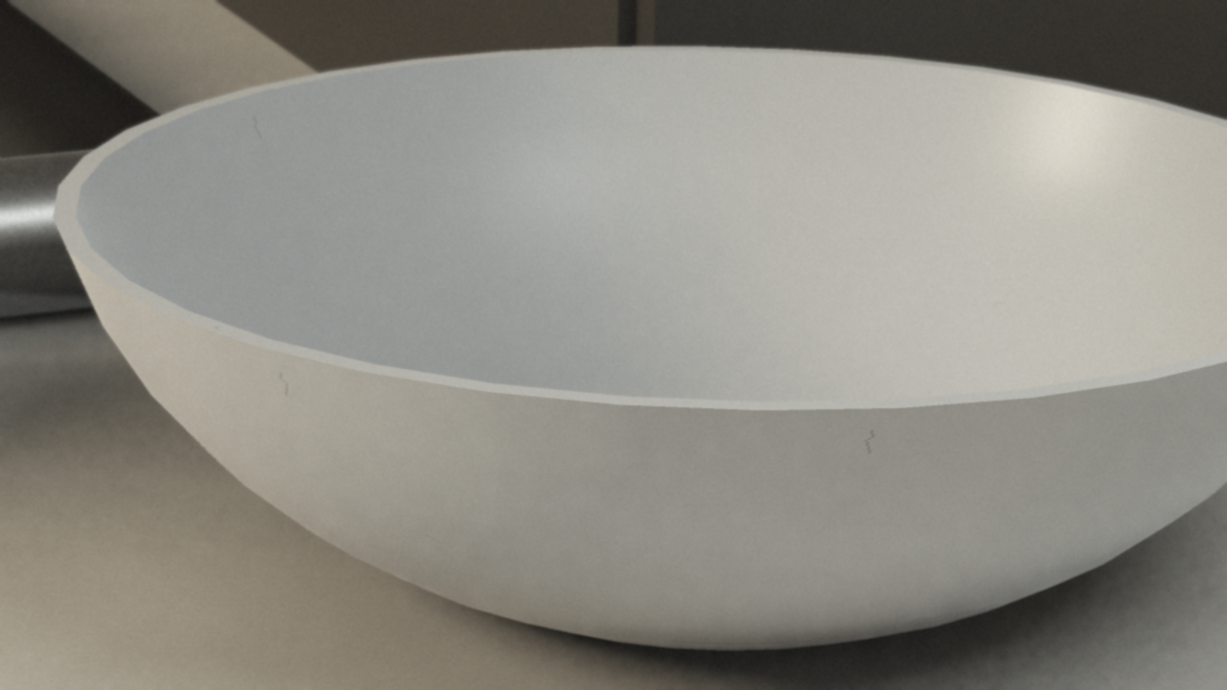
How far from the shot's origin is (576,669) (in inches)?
16.88

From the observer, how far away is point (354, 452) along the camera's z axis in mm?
394

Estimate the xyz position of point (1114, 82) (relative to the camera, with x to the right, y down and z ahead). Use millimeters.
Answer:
(91, -48, 612)

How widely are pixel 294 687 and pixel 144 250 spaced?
8.0 cm

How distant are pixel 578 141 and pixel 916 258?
5.7 cm

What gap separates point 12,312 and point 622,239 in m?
0.104

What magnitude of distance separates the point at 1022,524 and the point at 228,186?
155 millimetres

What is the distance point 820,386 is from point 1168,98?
133mm

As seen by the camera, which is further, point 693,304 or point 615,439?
point 693,304

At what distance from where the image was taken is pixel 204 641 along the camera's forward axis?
0.435m

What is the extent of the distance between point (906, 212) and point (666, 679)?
0.421ft

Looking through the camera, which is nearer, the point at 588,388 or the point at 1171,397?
the point at 1171,397

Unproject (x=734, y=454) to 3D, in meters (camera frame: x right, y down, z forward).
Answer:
(0.014, 0.012, 0.377)

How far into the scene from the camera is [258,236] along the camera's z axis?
1.643 ft

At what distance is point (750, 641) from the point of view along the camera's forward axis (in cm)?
42.0

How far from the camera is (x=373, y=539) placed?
1.350ft

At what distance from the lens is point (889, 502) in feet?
1.262

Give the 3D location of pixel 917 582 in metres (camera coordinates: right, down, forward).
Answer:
(0.036, 0.028, 0.401)

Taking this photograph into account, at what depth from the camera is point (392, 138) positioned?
0.524 metres

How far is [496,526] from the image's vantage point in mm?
394

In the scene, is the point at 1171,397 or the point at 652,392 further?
the point at 652,392
